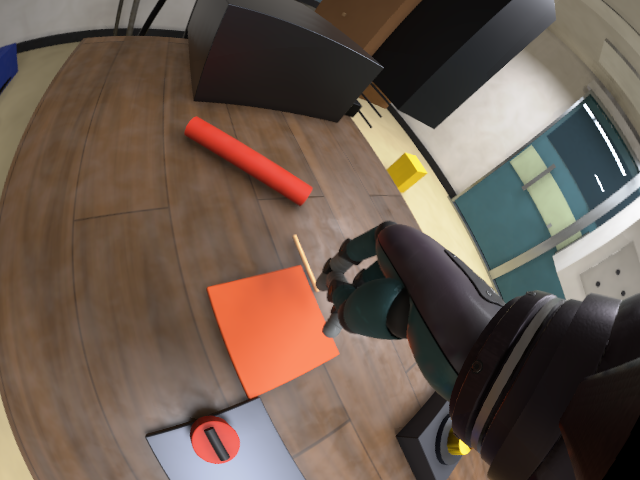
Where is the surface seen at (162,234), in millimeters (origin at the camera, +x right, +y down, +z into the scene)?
(-185, -6, 249)

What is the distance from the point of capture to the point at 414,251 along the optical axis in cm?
10.3

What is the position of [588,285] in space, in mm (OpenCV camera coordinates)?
(1973, 334, 1004)

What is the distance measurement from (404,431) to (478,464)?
0.338 metres

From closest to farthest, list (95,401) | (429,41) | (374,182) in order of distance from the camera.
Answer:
1. (95,401)
2. (374,182)
3. (429,41)

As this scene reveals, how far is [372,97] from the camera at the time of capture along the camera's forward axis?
1.738m

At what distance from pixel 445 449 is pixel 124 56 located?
978mm

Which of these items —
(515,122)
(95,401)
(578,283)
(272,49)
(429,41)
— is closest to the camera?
(95,401)

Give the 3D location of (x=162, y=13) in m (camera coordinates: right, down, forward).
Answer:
(-1.616, -2.324, 1.370)

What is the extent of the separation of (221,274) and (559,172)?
351.4 centimetres

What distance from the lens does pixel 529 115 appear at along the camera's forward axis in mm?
2078

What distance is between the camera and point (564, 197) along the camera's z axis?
6.186 ft

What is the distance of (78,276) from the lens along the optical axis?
0.556 ft

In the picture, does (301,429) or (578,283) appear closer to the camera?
(301,429)

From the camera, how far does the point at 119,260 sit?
206 mm

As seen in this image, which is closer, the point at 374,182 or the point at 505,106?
the point at 374,182

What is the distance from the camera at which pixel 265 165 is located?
0.344 m

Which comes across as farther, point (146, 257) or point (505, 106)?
point (505, 106)

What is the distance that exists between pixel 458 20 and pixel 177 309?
1709 millimetres

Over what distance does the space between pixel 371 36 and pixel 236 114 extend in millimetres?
1402

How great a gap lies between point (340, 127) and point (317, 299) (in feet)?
1.571

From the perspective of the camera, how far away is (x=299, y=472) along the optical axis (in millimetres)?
183

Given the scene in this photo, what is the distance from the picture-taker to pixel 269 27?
29.8cm
